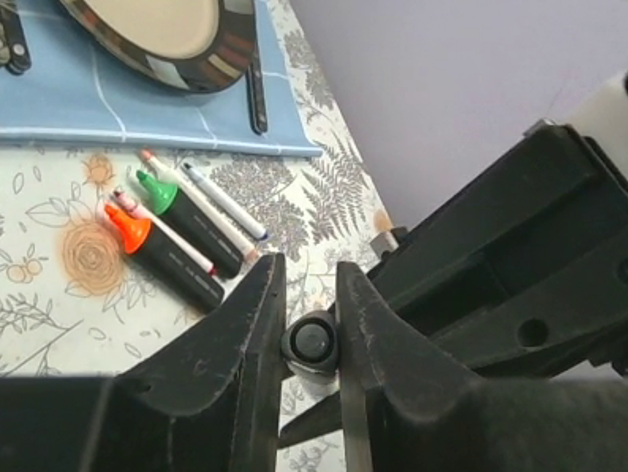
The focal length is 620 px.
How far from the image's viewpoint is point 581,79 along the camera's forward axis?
1.944 ft

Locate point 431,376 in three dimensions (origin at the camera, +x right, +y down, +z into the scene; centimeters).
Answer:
(1.5, 1.8, 8.0)

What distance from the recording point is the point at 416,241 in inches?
7.82

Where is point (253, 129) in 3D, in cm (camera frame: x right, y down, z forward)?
(-4.9, -8.8, 50.4)

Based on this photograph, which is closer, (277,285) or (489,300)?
(277,285)

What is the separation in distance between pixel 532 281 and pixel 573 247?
1.6 cm

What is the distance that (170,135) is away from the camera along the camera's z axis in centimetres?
40.5

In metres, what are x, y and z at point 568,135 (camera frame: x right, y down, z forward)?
(0.078, -0.031, 0.188)

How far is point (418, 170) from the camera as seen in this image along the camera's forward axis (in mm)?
692

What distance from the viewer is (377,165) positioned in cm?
70.8

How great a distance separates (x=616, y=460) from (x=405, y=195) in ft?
2.243

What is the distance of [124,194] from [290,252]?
166 millimetres

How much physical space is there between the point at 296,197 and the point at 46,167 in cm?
23.7

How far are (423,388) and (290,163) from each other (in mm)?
478

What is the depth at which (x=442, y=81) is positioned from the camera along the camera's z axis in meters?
0.648

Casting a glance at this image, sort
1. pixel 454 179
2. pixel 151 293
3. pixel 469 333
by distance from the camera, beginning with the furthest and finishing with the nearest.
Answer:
pixel 454 179, pixel 151 293, pixel 469 333

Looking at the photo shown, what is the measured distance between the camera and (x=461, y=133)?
0.659 meters

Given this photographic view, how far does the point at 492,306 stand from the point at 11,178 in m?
0.256

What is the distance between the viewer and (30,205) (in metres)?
0.328

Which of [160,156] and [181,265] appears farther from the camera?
[160,156]

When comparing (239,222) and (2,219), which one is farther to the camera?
(239,222)

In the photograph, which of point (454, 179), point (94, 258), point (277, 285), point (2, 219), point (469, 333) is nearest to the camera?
point (277, 285)

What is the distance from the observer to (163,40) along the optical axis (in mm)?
436
